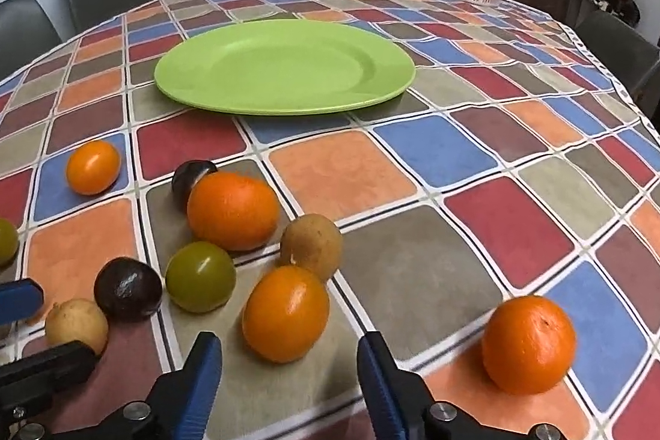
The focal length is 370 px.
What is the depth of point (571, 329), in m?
0.10
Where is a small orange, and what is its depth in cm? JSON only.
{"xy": [285, 312], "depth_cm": 12.1}
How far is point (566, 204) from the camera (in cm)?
19.2
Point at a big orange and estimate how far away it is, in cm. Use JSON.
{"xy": [233, 210], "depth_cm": 14.3}
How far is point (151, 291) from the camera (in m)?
0.14
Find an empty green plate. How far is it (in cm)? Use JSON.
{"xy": [284, 68], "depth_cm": 29.3}
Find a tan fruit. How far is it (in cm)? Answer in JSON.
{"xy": [77, 326], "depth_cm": 11.9}
